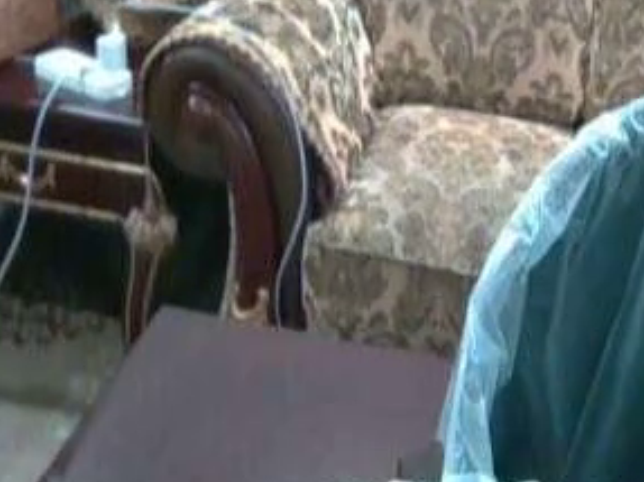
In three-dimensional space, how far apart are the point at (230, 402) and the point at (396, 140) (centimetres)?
86.6 centimetres
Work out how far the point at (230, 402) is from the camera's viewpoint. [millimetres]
884 millimetres
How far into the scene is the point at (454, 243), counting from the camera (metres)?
1.330 metres
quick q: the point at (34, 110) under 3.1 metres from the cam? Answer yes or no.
yes
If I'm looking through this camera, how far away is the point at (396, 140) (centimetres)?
164.2 centimetres
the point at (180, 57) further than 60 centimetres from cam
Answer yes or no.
yes
